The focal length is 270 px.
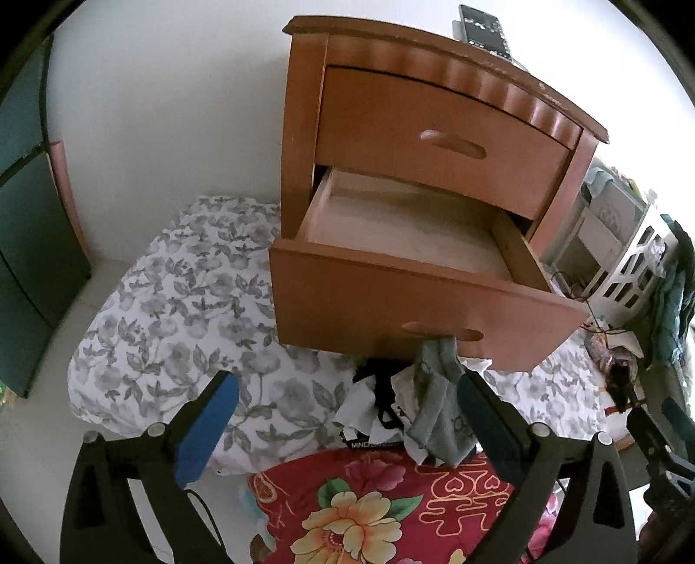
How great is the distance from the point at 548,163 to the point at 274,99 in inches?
26.14

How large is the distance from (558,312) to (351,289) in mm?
241

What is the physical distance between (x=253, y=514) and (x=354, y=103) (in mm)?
638

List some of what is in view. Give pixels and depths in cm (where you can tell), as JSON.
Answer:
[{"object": "floral sheet", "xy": [174, 304], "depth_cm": 47.1}, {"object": "wooden nightstand", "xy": [435, 126], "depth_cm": 28.6}, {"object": "dark cabinet", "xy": [26, 217]}]

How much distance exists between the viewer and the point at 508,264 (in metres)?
0.422

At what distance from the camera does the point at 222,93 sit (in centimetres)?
53.4

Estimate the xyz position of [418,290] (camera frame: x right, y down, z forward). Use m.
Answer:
(0.065, -0.006, 0.236)

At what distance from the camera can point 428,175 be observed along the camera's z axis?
34.1 centimetres

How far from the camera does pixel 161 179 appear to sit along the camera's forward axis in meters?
0.736

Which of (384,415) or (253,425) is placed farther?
(253,425)

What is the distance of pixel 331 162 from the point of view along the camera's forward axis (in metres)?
0.345

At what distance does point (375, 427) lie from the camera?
28.0 cm

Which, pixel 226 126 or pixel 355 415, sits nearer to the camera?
pixel 355 415

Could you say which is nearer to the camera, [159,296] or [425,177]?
[425,177]

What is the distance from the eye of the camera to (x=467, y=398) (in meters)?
0.097

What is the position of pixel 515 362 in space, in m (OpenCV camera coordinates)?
(0.239, 0.091, 0.314)

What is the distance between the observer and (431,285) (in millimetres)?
229

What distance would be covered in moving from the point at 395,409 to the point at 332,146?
34.7 centimetres
